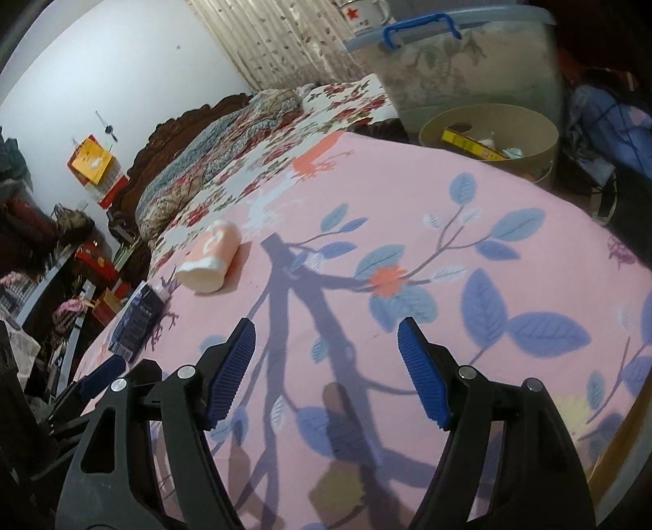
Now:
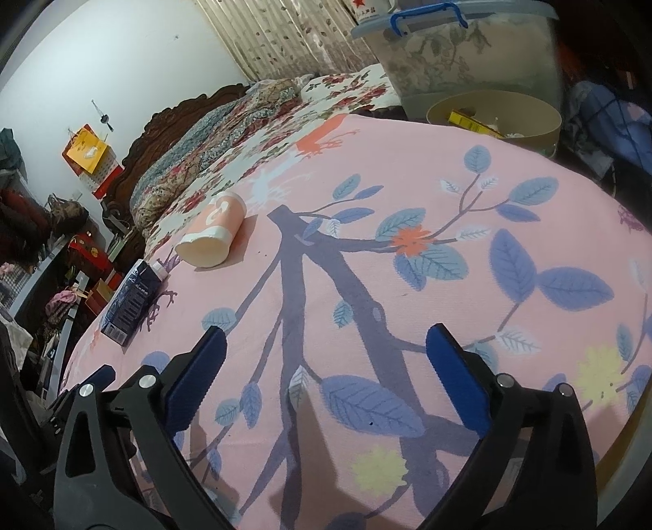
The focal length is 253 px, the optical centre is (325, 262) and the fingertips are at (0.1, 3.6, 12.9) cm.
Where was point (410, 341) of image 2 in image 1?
[376, 381]
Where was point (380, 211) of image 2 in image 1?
[362, 247]
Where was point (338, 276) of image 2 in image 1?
[318, 313]
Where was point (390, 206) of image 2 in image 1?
[371, 242]
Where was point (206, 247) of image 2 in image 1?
[202, 275]
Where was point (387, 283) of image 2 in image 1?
[361, 324]
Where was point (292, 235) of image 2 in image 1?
[281, 267]
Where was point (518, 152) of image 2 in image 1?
[506, 179]
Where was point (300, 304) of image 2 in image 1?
[283, 338]
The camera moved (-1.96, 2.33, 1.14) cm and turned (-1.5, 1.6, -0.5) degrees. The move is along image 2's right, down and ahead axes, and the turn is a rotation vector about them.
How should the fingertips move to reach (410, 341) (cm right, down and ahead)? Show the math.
Same point in image 1: (376, 381)
Lens distortion: small
Without the rotation = (376, 381) rotated by (1.5, -1.6, 0.5) degrees = (367, 373)
Disparity in x = 367 - 410 = -43 px
Pixels from centre = 367 - 325 = 42 px
Depth = (focal length * move right - pixels from centre * move ahead) / disparity = (253 * (-1.96) - 42 * 1.14) / (-43) = (-495.88 - 47.88) / (-43) = -543.76 / (-43) = 12.6 cm
Right of the camera ≈ 4.6 cm
Down from the camera ≈ 4.3 cm
From the fingertips = (right, down, depth) - fingertips = (4.6, 4.3, 12.6) - (0.1, 3.6, 12.9) = (4.5, 0.7, -0.3) cm
Between the fingers? maybe
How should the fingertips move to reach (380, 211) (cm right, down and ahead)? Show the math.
Same point in image 1: (362, 247)
Lens distortion: small
Without the rotation = (362, 247) rotated by (1.5, -1.6, 0.5) degrees = (355, 241)
Disparity in y = 241 - 211 = 30 px
Pixels from centre = 241 - 262 = -21 px
Depth = (focal length * move down - pixels from centre * move ahead) / disparity = (253 * 2.33 - (-21) * 1.14) / 30 = (589.49 - (-23.94)) / 30 = 613.43 / 30 = 20.4 cm
Right of the camera ≈ 4.6 cm
Down from the camera ≈ -4.2 cm
From the fingertips = (right, down, depth) - fingertips = (4.6, -4.2, 20.4) - (0.1, 3.6, 12.9) = (4.5, -7.8, 7.5) cm
Between the fingers? no
